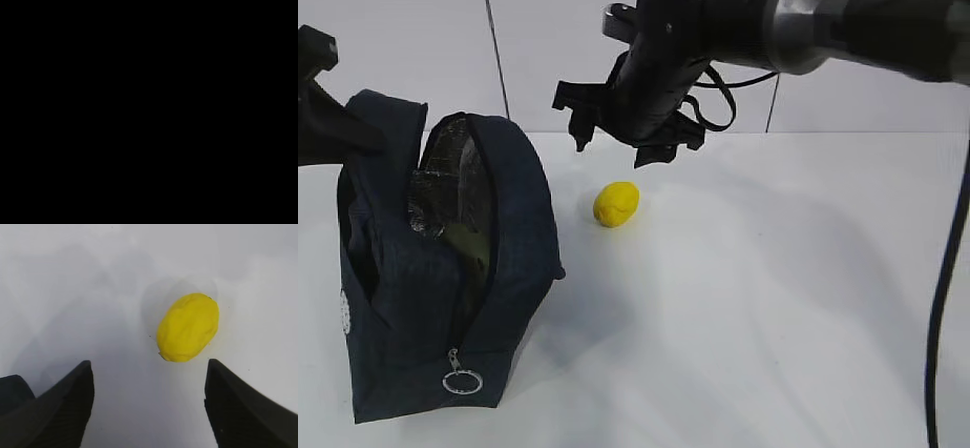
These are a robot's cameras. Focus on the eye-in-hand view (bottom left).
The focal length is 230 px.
<question>How wide does the hand have to open to take the lemon @ (x=188, y=327)? Roughly is fine.</question>
<answer>5 cm</answer>
<question>The lemon @ (x=188, y=327) is how far from the camera? Roughly is fine.</question>
<answer>20 cm</answer>
<question>So how long's the lemon @ (x=188, y=327)? Roughly is fine.</question>
<answer>7 cm</answer>
